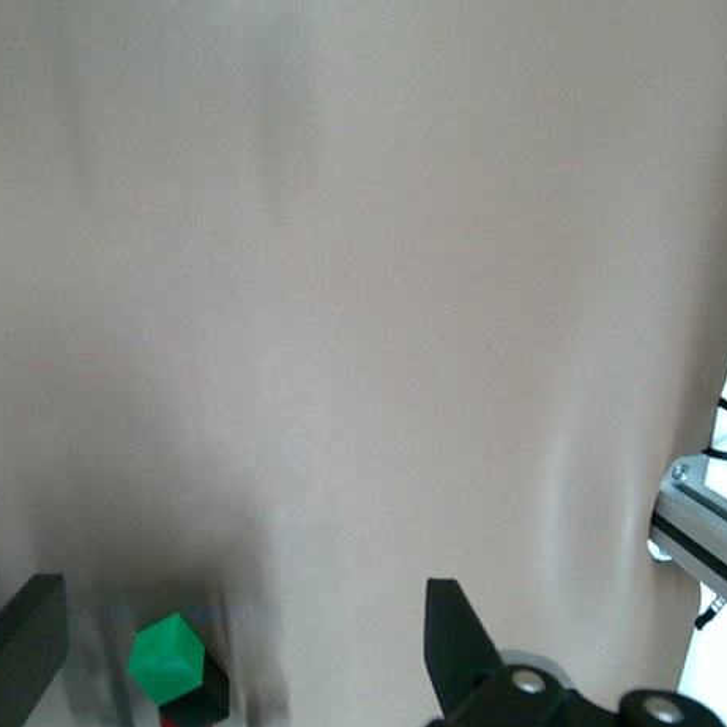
For the TCP to reach the green cube at pixel x=164, y=659, what translation is needed in the TCP frame? In inches, please. Return JSON. Use signs: + is left and up and forward.
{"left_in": 3, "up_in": -5, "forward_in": 8}

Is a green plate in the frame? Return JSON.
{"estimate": false}

